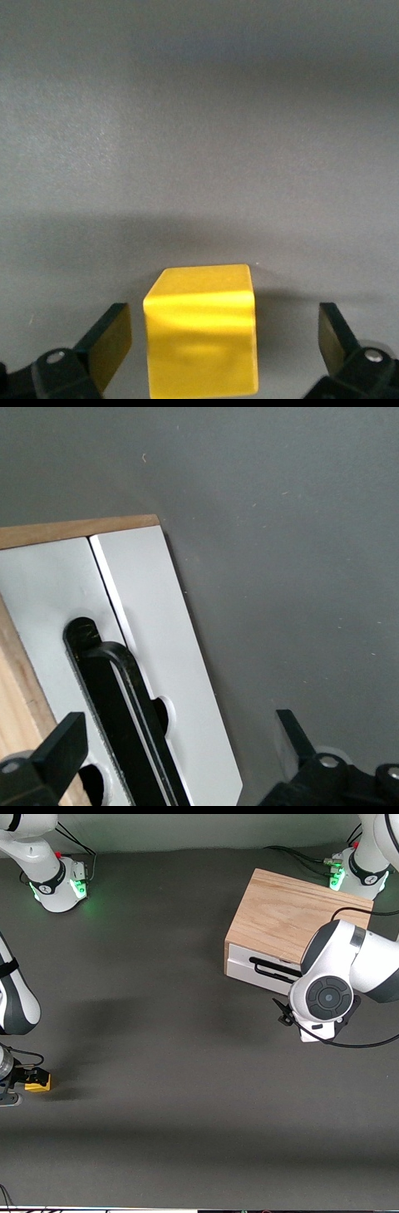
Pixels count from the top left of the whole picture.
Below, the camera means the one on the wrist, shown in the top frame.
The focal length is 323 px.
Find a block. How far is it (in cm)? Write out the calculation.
Location: (204, 333)
Edge pixels: (146, 335), (257, 329)
Size in pixels = √((257 − 146)² + (335 − 329)²) = 111 px
True size ≈ 4.6 cm
Depth = focal length × true size ÷ size in pixels = 323 × 4.6 ÷ 111 = 13.4 cm
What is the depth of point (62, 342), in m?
0.186
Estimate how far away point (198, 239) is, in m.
0.186
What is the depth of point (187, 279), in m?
0.159
